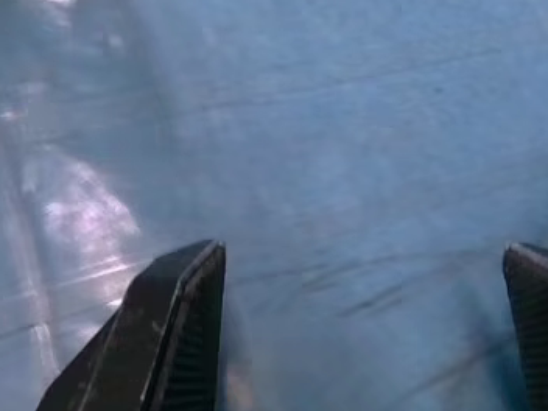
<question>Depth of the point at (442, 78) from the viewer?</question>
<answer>0.155 m.</answer>
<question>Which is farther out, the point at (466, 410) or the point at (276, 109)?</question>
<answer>The point at (276, 109).</answer>
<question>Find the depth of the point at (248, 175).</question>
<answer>0.132 m.</answer>
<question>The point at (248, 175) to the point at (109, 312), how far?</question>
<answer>0.040 m.</answer>
